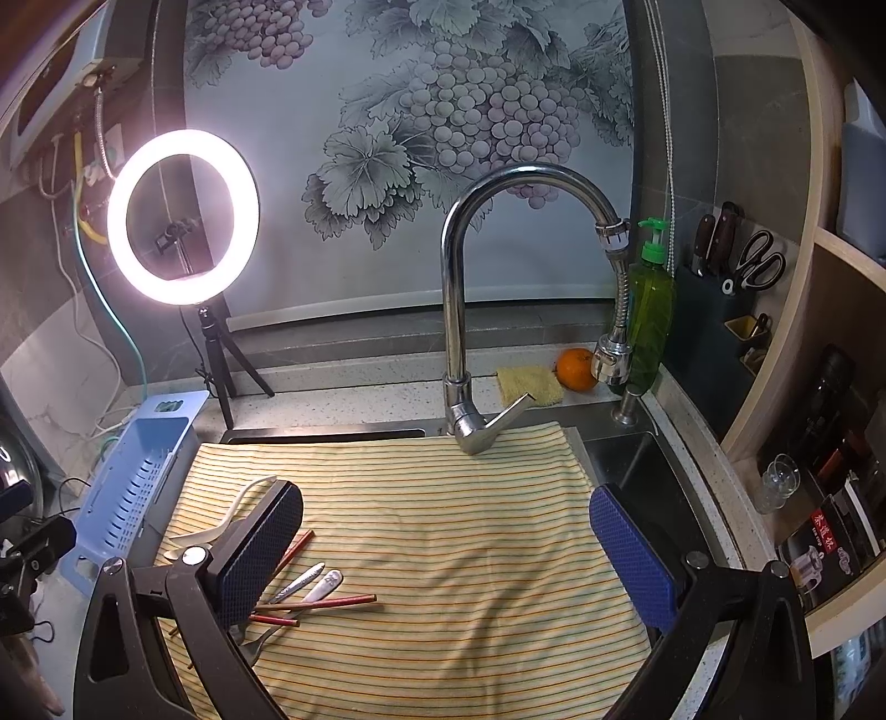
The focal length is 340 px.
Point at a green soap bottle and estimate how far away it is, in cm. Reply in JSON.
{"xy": [654, 310], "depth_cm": 41.1}
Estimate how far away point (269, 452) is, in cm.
41.8
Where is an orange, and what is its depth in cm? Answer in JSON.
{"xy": [576, 369], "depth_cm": 50.4}
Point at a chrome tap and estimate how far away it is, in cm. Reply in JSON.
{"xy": [460, 310], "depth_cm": 35.4}
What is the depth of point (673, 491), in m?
0.364
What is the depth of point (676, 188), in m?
0.375
